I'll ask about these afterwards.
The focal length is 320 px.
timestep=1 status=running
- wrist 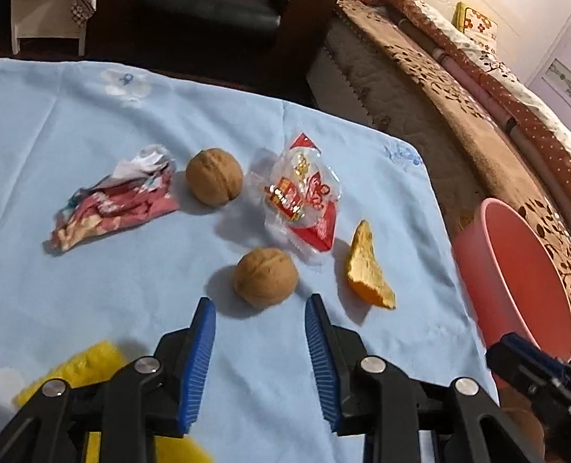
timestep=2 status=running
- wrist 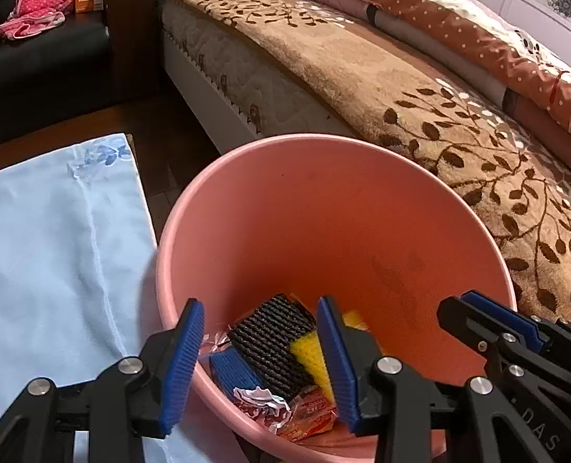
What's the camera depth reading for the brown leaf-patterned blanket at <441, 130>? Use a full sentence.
From where the picture was taken, the brown leaf-patterned blanket at <441, 130> is about 32.1 centimeters away.
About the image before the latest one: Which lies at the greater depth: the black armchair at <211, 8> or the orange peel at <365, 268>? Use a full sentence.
Of the two, the black armchair at <211, 8> and the orange peel at <365, 268>, the farther is the black armchair.
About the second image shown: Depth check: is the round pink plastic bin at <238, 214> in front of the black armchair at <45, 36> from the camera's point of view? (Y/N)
Y
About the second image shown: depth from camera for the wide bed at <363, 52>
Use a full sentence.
The camera sees the wide bed at <363, 52> at a depth of 43.9 centimeters.
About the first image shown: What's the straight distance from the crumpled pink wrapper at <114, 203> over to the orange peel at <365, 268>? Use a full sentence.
As the crow flies, the crumpled pink wrapper at <114, 203> to the orange peel at <365, 268> is 17.2 centimeters.
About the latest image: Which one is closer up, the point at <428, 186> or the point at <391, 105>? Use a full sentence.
Between the point at <428, 186> and the point at <391, 105>, the one closer to the camera is the point at <428, 186>.
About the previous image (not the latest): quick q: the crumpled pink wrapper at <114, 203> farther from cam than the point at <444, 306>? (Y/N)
N
